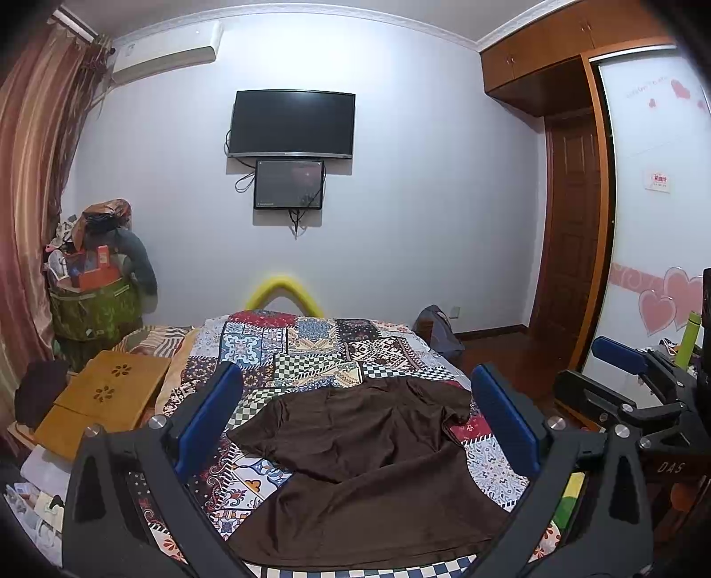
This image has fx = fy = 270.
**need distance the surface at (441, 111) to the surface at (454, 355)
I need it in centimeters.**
167

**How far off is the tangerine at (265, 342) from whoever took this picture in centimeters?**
not in view

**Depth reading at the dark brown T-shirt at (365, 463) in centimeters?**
36

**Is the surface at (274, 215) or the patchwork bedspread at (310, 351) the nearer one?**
patchwork bedspread at (310, 351)

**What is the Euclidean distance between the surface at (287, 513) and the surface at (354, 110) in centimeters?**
177

